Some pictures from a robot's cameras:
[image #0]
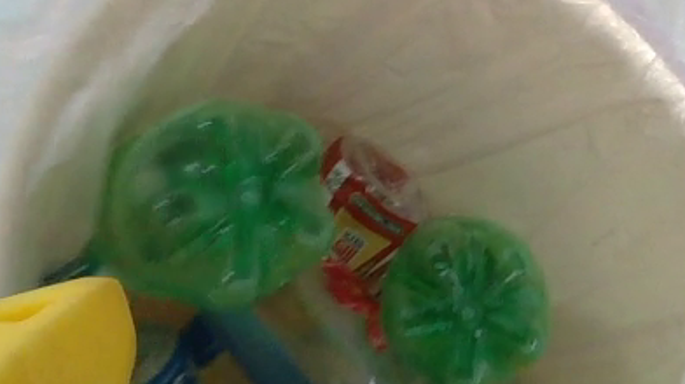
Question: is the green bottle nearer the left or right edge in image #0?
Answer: Left.

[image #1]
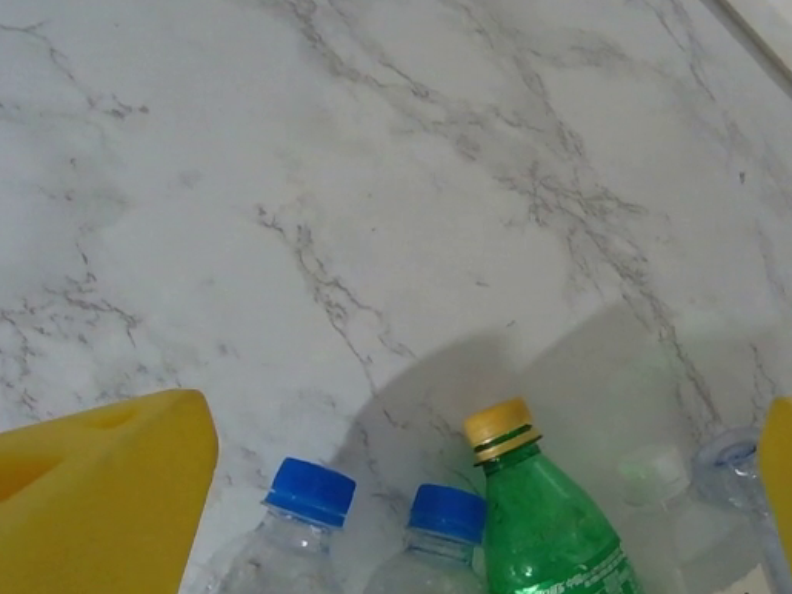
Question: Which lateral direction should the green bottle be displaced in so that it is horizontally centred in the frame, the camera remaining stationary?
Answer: Left.

